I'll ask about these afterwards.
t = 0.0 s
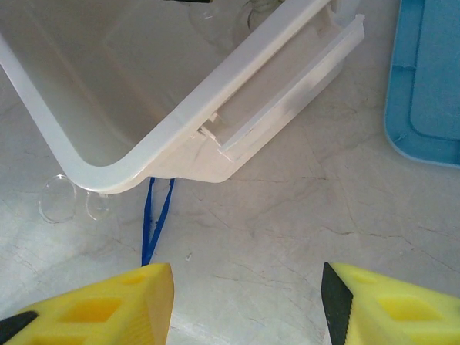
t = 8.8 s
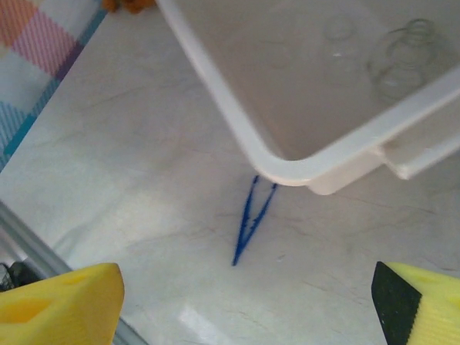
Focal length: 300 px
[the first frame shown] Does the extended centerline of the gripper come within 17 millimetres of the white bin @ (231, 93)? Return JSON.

{"result": false}

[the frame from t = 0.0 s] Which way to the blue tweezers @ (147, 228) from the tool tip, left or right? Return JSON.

{"result": "left"}

